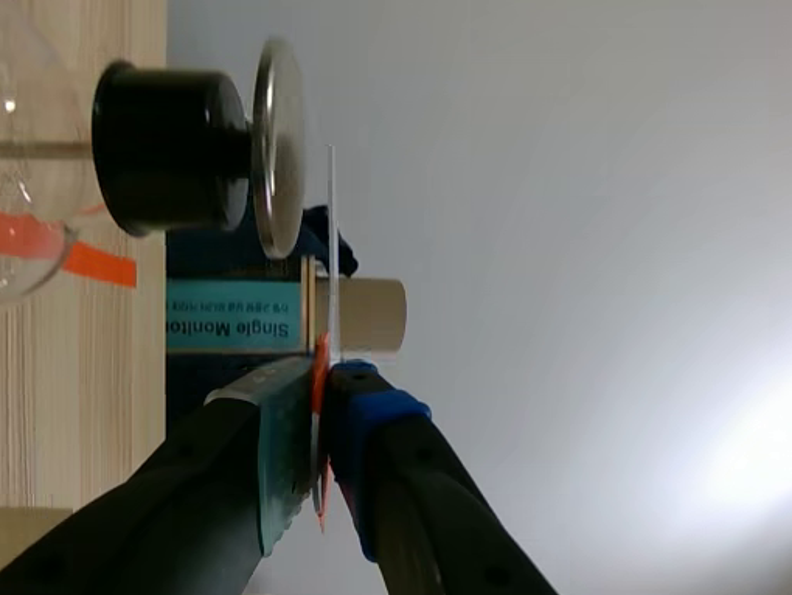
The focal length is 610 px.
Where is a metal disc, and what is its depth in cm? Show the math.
Position in the image: (277, 146)
Endpoints: (278, 38), (278, 258)
Apparent size = 258 − 38 = 220 px
Real size ≈ 4.6 cm
Depth = focal length × real size ÷ apparent size = 610 × 4.6 ÷ 220 = 12.8 cm
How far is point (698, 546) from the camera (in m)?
1.85
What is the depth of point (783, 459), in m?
1.50
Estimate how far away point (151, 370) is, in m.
0.47
